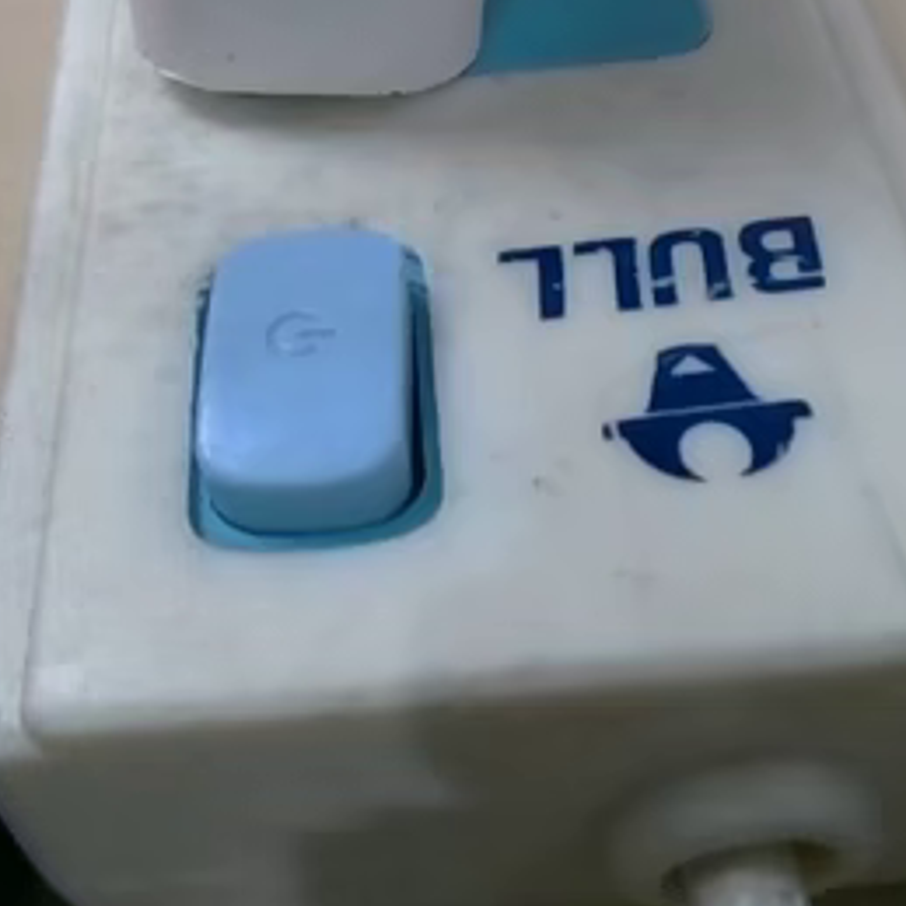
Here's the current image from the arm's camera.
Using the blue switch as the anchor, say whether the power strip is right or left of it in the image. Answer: right
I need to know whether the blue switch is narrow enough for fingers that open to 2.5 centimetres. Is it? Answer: yes
